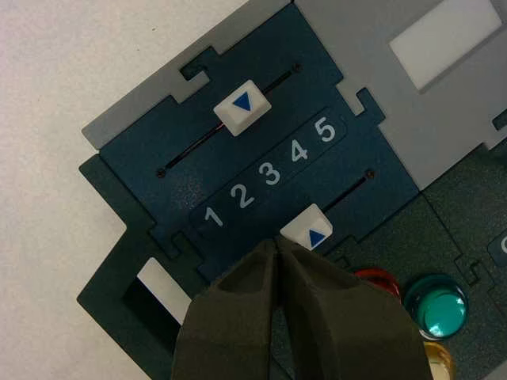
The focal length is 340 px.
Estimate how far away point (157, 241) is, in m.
0.142
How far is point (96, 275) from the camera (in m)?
0.141
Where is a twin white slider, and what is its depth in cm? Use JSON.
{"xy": [242, 107], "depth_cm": 12.5}
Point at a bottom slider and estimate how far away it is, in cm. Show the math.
Location: (306, 226)
Edges: (296, 216), (318, 244)
Size in the image = √((318 − 296)² + (244 − 216)²) = 36 px
True size ≈ 1.5 cm
Distance from the camera = focal length × true size ÷ size in the image = 340 × 1.5 ÷ 36 = 14.2 cm
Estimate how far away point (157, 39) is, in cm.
21.3
